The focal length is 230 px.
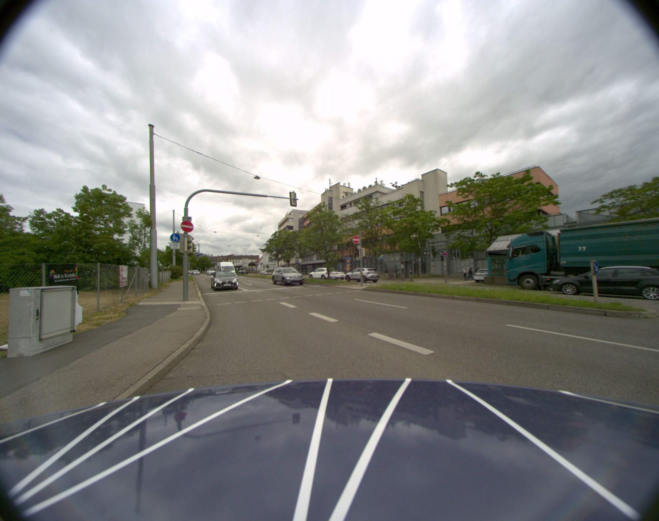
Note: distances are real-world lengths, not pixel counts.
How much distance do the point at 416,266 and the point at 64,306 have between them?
140 ft

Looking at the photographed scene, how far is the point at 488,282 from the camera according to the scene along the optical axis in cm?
2024

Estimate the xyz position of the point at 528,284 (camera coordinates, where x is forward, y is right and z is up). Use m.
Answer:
(15.45, 13.21, -1.44)

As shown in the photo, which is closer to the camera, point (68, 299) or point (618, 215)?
point (68, 299)

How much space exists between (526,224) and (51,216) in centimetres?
4000

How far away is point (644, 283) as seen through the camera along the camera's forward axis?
1001 cm

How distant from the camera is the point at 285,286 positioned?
20285mm

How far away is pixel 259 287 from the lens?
20.5 metres

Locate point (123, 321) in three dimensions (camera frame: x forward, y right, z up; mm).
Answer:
(6961, -6230, -1742)

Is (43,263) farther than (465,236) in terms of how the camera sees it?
No

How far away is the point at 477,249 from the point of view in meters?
31.9

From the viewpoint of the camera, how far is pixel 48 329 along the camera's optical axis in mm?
4212

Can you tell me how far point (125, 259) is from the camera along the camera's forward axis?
1457cm

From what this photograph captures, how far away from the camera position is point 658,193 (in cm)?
1885

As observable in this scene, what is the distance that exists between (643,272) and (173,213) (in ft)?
163

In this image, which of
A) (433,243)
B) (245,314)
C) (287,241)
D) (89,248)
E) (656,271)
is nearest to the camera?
(245,314)

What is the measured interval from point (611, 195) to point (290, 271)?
30.8 m

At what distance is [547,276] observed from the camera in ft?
48.0

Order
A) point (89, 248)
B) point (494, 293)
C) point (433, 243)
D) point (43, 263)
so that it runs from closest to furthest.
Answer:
point (494, 293), point (43, 263), point (89, 248), point (433, 243)

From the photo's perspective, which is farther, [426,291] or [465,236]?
[465,236]

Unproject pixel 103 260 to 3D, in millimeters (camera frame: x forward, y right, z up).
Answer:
(13715, -13459, 163)

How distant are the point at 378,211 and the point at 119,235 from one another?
30.5m

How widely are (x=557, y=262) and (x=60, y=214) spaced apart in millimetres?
29577
